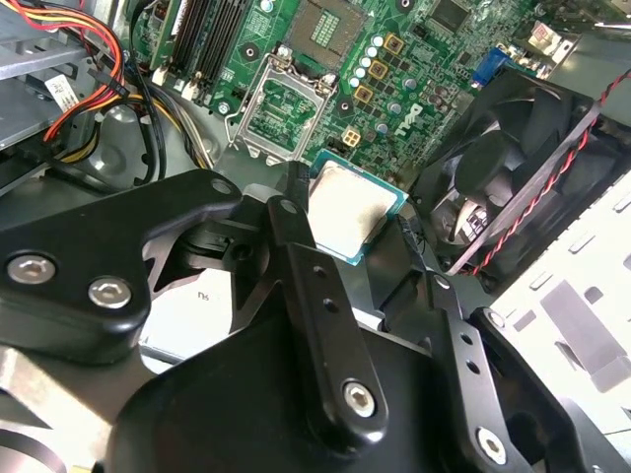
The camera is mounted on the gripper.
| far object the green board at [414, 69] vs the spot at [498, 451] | the green board at [414, 69] |
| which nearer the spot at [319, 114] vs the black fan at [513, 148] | the black fan at [513, 148] |
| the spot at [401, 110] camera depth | 28.3 centimetres |
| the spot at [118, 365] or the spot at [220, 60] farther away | the spot at [220, 60] |
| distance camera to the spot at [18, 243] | 6.4 centimetres |
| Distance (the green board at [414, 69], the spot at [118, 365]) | 26.5 centimetres |
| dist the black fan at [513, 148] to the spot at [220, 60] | 19.2 centimetres |
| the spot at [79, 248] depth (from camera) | 6.9 centimetres |
